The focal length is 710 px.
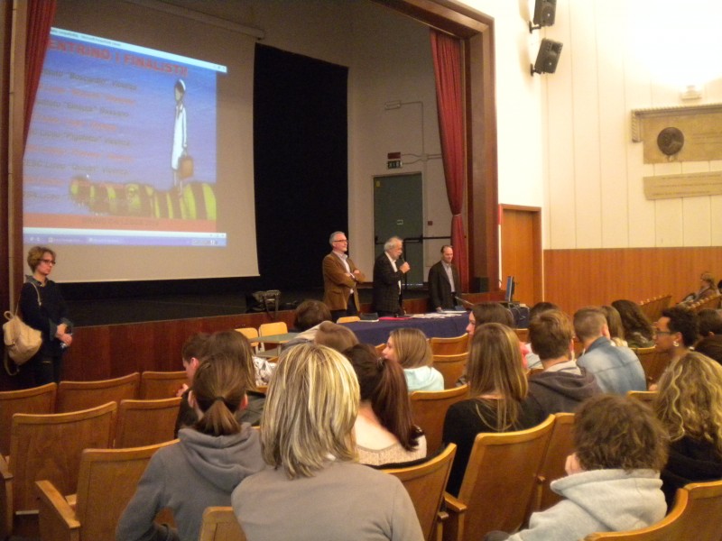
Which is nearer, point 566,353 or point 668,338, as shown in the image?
point 566,353

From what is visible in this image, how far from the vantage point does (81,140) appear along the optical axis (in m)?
7.92

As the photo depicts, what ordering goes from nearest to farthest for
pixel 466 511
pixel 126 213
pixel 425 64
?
pixel 466 511
pixel 126 213
pixel 425 64

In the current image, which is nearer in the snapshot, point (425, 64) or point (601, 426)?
point (601, 426)

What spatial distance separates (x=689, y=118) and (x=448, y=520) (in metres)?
9.19

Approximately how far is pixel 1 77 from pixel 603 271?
837 centimetres

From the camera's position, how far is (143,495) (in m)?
1.71

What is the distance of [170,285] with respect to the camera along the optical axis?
9.30 meters

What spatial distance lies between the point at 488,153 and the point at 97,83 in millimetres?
5034

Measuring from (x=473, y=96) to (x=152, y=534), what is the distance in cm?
863

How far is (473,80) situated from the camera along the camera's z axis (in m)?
9.58

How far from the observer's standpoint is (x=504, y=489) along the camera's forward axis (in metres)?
2.30

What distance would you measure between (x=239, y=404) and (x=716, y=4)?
10.1m

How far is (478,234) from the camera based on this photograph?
965cm

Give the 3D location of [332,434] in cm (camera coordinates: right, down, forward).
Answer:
(-5, 32, 137)

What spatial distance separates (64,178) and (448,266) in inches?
175

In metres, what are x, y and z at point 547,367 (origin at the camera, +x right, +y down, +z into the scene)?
(0.77, 0.40, 2.93)

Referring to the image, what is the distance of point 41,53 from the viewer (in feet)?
18.1

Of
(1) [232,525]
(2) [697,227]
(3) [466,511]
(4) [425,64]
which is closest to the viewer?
(1) [232,525]

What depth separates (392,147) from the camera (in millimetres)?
12391

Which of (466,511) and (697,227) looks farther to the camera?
(697,227)

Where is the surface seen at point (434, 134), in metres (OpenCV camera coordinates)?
(1.24, -2.28, 11.87)

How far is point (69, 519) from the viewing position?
2.00 m
